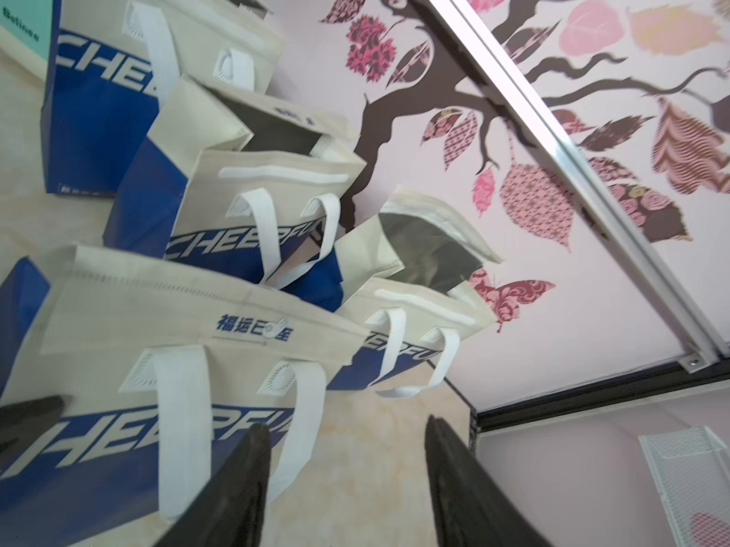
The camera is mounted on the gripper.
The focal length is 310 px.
Is the surface at 497,347 farther from the camera than the surface at 564,24? Yes or no? -> yes
Who's closer to the camera, the surface at 60,221 or the white handle @ 183,425? Reply in plain English. -> I'd say the white handle @ 183,425.
Next, the distance between the surface at 564,24 and the white handle @ 183,425. Reply in plain English. -> Roughly 0.564 metres.
